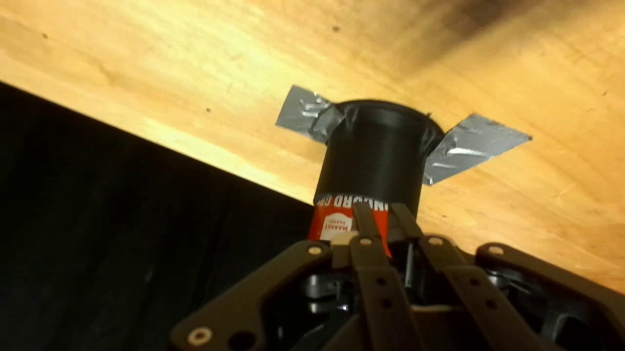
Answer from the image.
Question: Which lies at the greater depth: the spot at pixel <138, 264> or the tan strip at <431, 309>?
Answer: The spot at pixel <138, 264>.

